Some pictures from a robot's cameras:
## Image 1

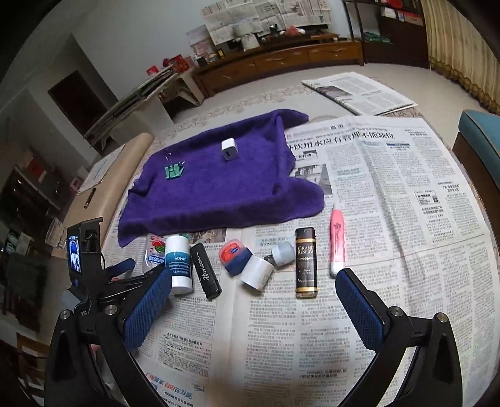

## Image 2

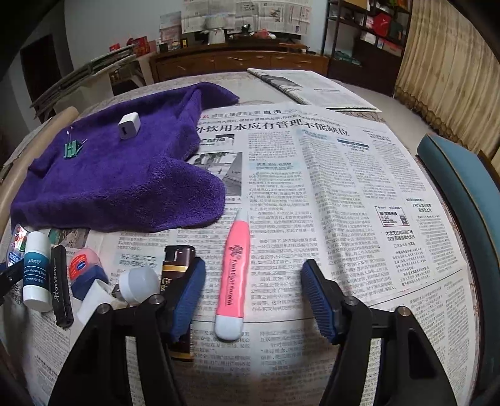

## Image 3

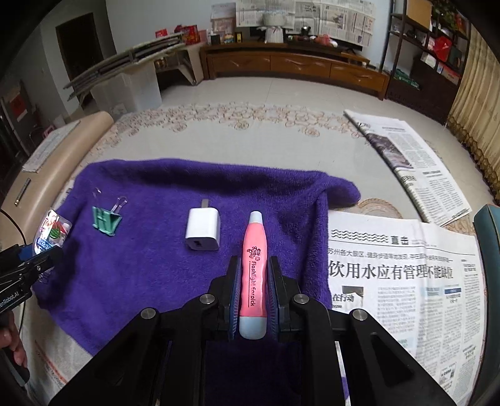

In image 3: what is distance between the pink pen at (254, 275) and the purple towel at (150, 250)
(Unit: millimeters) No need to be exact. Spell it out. One hundred fourteen millimetres
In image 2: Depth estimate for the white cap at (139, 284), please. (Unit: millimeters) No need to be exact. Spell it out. Ninety-five millimetres
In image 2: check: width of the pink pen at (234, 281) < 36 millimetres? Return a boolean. True
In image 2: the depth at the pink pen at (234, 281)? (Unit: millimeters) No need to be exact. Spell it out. One hundred eight millimetres
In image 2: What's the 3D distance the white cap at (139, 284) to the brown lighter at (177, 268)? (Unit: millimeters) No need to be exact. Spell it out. Twenty-seven millimetres
